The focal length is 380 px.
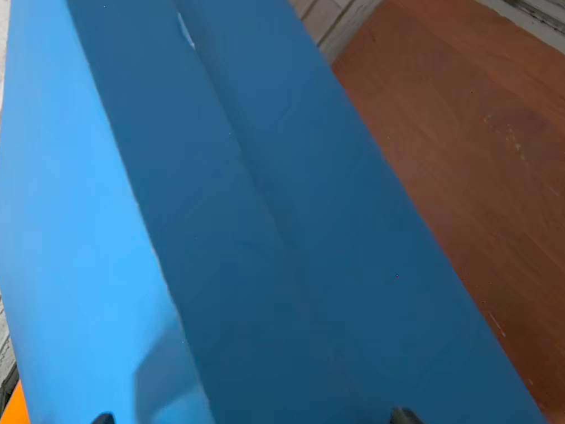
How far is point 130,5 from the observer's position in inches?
4.55

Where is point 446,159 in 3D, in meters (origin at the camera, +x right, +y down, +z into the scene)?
(0.164, -0.049, 0.394)

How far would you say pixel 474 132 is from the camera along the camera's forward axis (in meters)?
0.381

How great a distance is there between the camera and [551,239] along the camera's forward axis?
1.037 ft

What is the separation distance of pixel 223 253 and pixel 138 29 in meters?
0.072

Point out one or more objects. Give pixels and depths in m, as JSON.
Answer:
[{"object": "box", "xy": [202, 240], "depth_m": 0.087}]

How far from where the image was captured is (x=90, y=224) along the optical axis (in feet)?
0.358

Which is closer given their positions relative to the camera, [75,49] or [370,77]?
[75,49]

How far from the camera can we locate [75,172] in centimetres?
11.4

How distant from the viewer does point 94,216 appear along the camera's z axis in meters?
0.105

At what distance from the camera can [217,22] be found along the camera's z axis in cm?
14.0

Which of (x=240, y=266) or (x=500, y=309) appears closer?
(x=240, y=266)

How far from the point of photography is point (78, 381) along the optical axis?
0.443 feet

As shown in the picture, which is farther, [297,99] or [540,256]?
[540,256]

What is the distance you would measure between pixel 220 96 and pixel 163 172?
0.040m

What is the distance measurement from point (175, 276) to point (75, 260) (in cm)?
6.5

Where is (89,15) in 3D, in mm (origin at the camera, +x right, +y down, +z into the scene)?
(-56, -53, 106)

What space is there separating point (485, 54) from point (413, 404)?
0.388 meters
